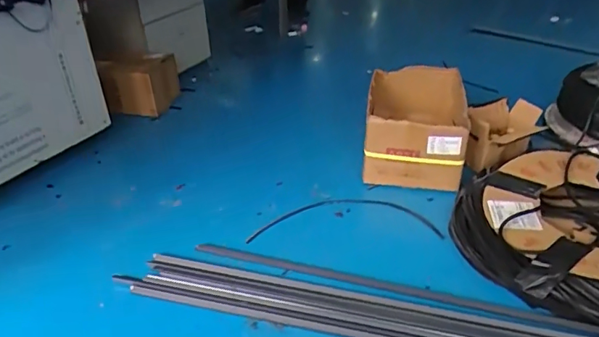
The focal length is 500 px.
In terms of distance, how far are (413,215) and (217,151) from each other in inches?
23.76

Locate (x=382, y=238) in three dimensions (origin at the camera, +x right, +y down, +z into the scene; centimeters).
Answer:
(19.6, 16.5, 117.8)

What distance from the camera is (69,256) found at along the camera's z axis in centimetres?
115.9

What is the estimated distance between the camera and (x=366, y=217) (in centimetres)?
124.9

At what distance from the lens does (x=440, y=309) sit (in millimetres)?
966

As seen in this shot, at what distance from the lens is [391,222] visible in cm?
122.5

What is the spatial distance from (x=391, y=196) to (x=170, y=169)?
65.5cm

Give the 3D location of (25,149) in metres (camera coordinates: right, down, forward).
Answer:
(-0.720, -0.050, 1.284)

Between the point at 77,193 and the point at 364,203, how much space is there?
78.4 cm

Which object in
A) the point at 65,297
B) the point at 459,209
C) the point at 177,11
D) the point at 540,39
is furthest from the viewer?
the point at 540,39

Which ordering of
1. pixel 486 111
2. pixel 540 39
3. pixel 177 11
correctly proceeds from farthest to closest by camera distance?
pixel 540 39 → pixel 177 11 → pixel 486 111

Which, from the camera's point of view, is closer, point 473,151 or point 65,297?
point 65,297

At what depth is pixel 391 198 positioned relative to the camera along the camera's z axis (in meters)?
1.289

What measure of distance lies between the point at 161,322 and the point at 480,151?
2.992 ft

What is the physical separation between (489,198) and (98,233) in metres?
0.955

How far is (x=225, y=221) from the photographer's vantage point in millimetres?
1253

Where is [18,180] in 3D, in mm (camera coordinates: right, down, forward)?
(-766, 34, 1329)

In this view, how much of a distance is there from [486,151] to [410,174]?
0.221 metres

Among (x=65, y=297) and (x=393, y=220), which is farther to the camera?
(x=393, y=220)

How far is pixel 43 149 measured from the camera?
1355mm

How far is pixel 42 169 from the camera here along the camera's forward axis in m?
1.380

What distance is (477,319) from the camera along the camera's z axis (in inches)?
37.46

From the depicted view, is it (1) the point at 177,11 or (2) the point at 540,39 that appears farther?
(2) the point at 540,39
